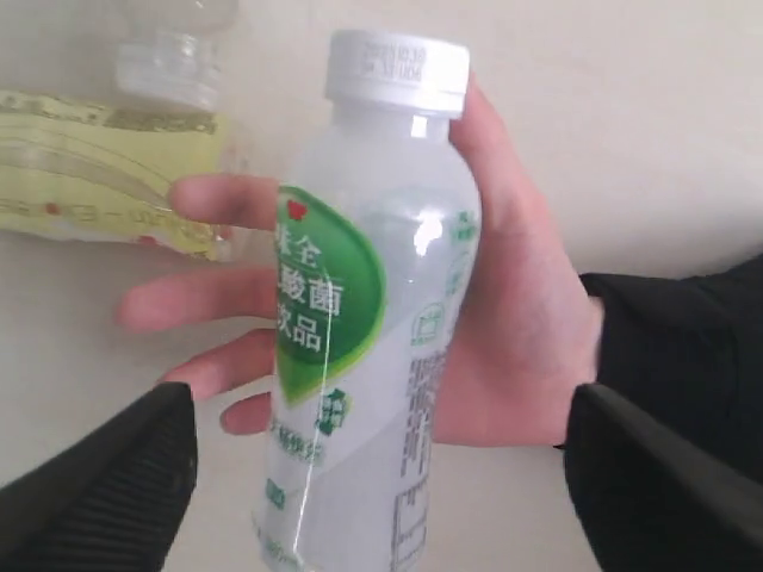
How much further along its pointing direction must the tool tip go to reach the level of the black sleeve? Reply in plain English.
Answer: Looks like 94 millimeters.
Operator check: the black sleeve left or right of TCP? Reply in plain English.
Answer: That's right.
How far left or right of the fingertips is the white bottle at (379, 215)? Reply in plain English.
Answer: It comes to 1 millimeter right.
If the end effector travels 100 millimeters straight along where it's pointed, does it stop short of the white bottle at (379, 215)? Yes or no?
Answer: No.
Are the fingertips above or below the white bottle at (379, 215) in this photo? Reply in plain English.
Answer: In the photo, the fingertips are below the white bottle at (379, 215).
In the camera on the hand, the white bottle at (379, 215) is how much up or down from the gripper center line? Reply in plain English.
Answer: Go 31 millimeters up.
